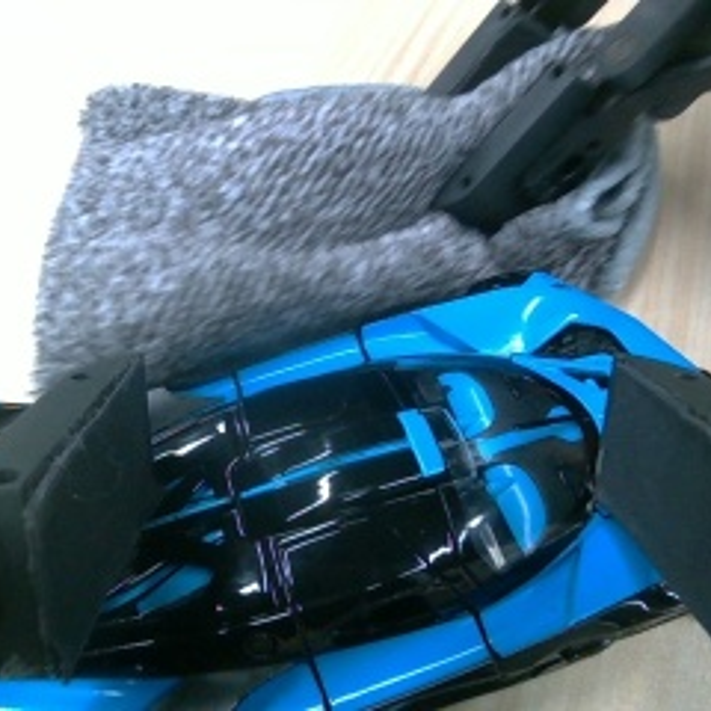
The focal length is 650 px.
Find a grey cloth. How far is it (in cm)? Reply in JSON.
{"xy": [250, 229], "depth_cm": 12.8}
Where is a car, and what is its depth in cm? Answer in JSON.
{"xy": [386, 561], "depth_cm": 9.2}
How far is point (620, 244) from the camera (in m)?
0.15
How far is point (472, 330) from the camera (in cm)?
12.2
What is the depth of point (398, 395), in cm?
10.7
